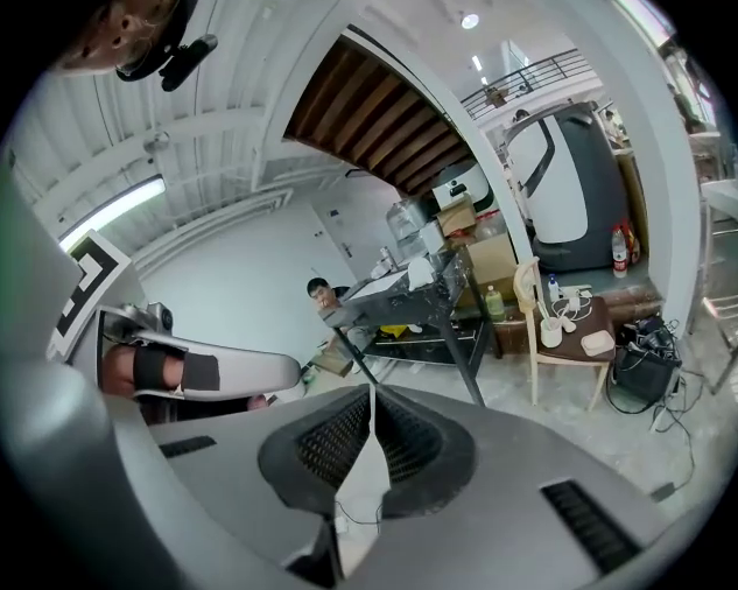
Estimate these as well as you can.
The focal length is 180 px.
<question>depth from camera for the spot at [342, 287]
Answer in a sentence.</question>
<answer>From where the picture was taken, the spot at [342, 287] is about 5.4 ft away.</answer>
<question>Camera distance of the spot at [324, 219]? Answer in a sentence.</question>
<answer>Measured from the camera, the spot at [324, 219] is 10.4 ft away.</answer>
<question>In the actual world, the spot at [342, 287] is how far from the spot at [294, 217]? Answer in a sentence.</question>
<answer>From the spot at [342, 287] to the spot at [294, 217] it is 6.9 ft.</answer>
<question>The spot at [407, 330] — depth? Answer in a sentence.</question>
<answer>The spot at [407, 330] is at a depth of 4.5 ft.</answer>
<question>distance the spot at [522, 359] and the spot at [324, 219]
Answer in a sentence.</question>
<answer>As the crow flies, the spot at [522, 359] to the spot at [324, 219] is 11.5 ft.</answer>
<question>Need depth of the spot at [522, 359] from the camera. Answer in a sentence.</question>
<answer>The range from the camera to the spot at [522, 359] is 2.9 ft.</answer>
